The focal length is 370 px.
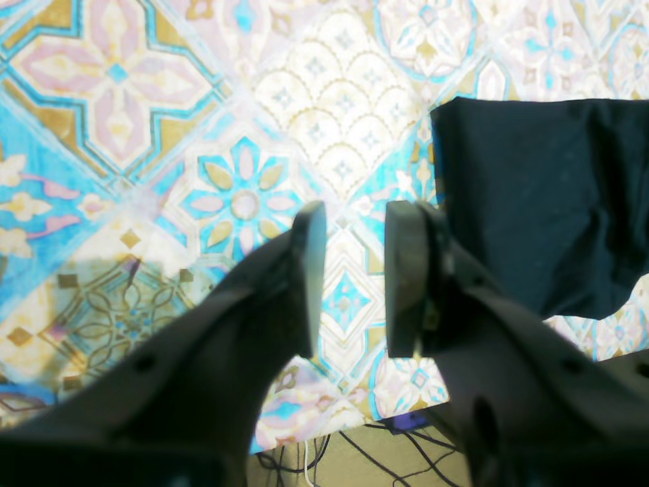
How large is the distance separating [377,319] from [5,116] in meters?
0.227

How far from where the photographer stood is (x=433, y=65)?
25.6cm

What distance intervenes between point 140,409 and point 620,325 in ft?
1.457

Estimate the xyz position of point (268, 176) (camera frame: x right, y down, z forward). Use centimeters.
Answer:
(-3.2, -4.0, 22.6)

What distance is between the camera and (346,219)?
24.3 cm

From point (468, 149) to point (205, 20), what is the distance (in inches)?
7.18

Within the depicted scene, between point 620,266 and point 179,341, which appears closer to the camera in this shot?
point 179,341

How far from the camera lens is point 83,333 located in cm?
20.3

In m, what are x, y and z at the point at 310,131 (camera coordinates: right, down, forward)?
(-0.008, -0.070, 0.232)

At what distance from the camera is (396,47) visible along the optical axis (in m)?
0.246

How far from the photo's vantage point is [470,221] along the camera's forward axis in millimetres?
263

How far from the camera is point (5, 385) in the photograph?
0.647ft

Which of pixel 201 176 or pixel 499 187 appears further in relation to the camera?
pixel 499 187

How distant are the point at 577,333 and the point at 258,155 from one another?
326mm

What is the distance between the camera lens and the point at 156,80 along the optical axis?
0.205 meters

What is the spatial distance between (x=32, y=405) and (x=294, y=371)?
13.3 centimetres

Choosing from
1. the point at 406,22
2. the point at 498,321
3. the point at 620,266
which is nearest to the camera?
the point at 498,321

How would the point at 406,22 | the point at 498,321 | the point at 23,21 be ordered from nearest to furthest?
the point at 498,321 < the point at 23,21 < the point at 406,22

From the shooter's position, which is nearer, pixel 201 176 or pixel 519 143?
pixel 201 176

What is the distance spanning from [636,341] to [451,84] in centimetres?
34.1

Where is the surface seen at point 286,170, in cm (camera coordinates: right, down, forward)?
(-2.2, -4.4, 22.9)

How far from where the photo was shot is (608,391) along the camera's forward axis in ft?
0.168

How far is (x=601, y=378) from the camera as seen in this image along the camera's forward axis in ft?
0.178
